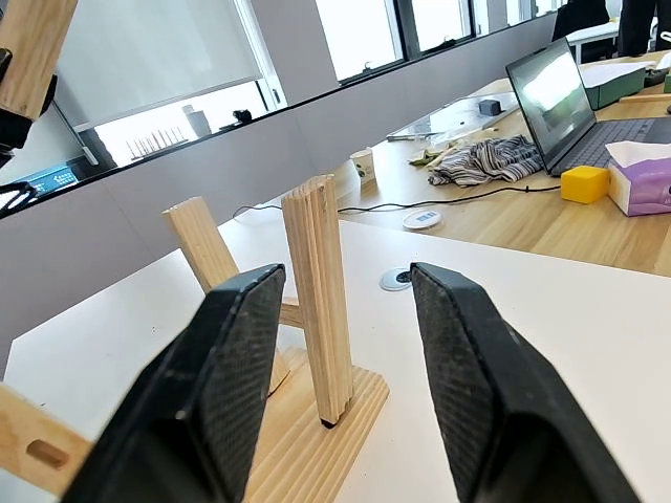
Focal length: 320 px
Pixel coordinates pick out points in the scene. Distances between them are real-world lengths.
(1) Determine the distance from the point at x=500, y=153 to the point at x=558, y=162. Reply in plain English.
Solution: That's roughly 12.9 cm.
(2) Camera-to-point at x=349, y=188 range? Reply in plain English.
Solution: I'd say 104.6 cm.
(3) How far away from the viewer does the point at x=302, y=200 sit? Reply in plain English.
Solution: It's 18.9 cm away.
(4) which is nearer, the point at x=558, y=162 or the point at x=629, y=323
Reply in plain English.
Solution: The point at x=629, y=323 is closer.
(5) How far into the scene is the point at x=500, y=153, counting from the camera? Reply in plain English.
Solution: Roughly 78.6 cm.
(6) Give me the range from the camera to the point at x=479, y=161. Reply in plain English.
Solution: 78.9 cm from the camera.
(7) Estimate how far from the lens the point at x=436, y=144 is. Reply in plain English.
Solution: 108.2 cm or so.
